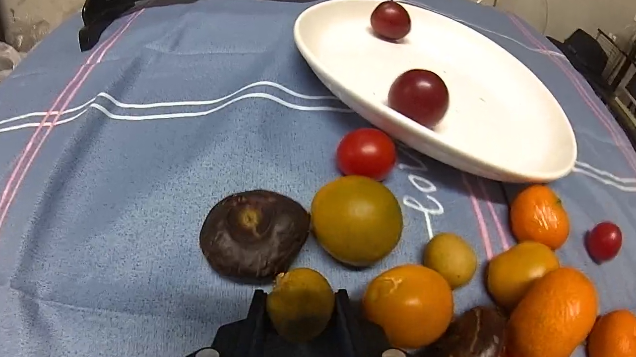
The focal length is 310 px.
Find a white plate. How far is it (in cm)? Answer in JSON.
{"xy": [503, 127], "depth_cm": 20.4}
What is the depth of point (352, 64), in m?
0.220
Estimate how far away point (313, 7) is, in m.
0.219
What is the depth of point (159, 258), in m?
0.132
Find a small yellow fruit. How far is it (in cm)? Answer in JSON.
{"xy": [299, 304], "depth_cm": 10.7}
